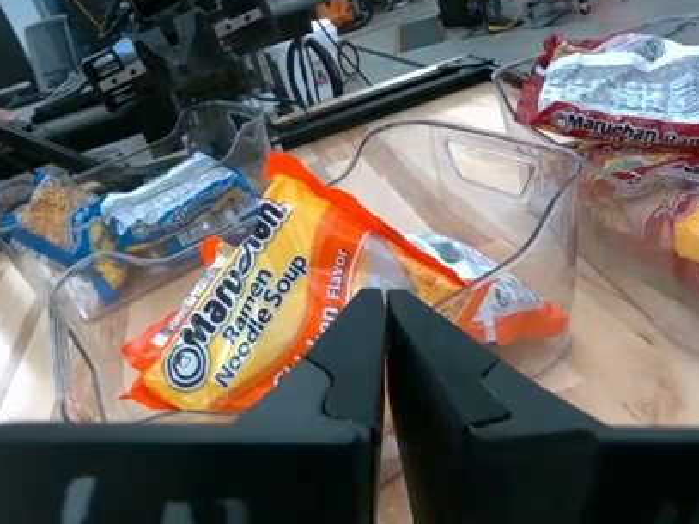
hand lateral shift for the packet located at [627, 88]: Right 0.197 metres.
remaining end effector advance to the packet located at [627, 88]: 0.285 metres.
